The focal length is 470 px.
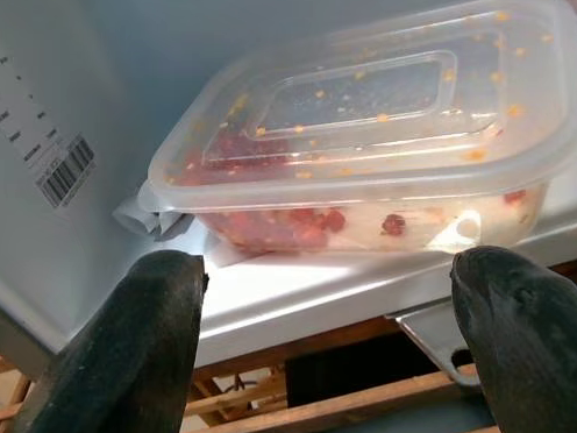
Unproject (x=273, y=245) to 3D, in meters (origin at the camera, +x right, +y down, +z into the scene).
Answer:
(-0.007, 0.013, 0.221)

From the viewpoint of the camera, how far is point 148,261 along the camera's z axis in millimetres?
83

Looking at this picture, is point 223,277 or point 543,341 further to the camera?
point 223,277

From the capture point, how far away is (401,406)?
0.195m

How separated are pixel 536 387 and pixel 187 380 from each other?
0.057 m

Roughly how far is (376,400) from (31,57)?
0.260 meters

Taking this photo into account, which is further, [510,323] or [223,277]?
[223,277]

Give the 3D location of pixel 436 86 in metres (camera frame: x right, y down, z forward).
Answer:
(0.070, -0.061, 0.223)

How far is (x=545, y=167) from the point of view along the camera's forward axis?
0.173 metres

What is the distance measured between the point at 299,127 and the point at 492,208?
0.101m

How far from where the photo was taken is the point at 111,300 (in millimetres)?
72

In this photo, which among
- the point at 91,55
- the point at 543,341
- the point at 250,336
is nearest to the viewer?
the point at 543,341

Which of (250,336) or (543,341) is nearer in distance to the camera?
(543,341)

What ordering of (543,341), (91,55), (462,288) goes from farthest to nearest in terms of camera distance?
(91,55) > (462,288) > (543,341)

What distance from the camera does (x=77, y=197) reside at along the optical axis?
26.6 cm

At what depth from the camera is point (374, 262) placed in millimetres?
197

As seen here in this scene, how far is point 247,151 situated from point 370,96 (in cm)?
6.7

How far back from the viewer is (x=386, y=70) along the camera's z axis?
24.6 cm

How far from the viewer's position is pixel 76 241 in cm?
25.1

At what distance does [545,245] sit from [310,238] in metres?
0.098

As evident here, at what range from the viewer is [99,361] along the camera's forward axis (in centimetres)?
6.1

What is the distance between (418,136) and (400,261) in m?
0.056

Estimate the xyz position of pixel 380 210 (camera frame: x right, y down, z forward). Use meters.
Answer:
(0.039, -0.003, 0.198)
